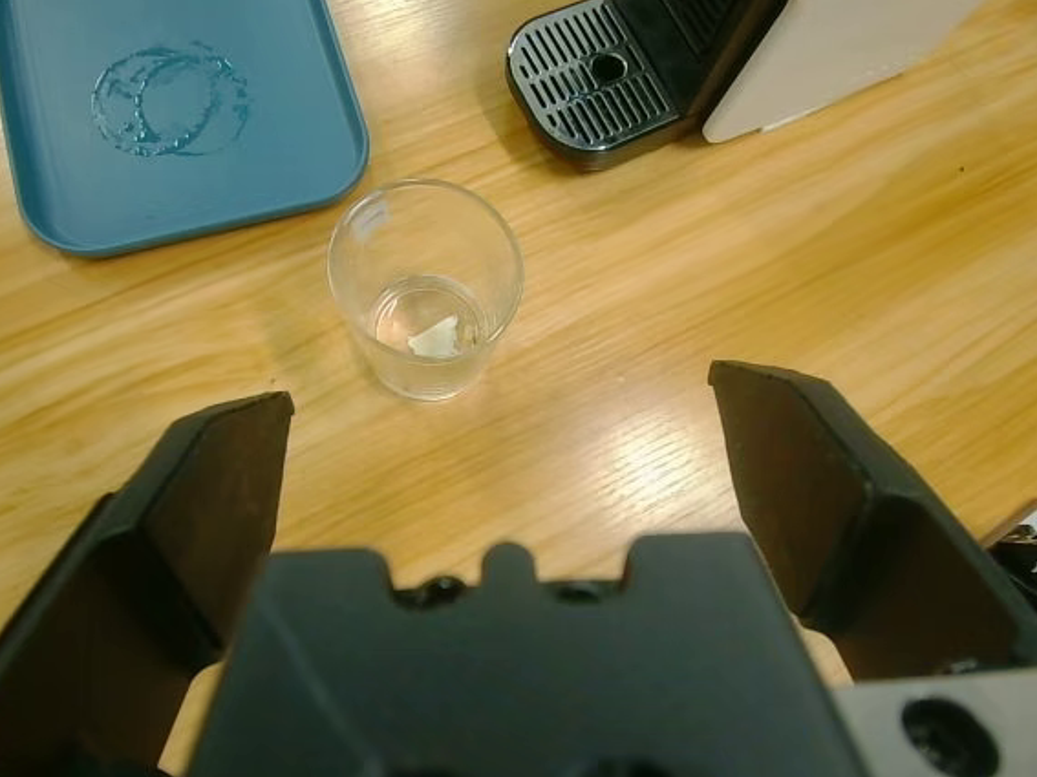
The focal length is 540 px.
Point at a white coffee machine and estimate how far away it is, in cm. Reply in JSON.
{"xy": [730, 50], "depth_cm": 24.9}
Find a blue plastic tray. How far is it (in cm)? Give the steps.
Location: (178, 97)
Endpoints: (2, 114), (343, 60)
Apparent size = sqrt((343 - 2)^2 + (114 - 60)^2) = 345 px
True size: about 17.3 cm
Distance = focal length * true size / apparent size = 540 * 17.3 / 345 = 27.1 cm
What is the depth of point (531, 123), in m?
0.284
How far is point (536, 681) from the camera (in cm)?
4.5
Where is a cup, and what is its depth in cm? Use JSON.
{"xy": [427, 275], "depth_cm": 27.8}
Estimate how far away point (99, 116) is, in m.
0.274
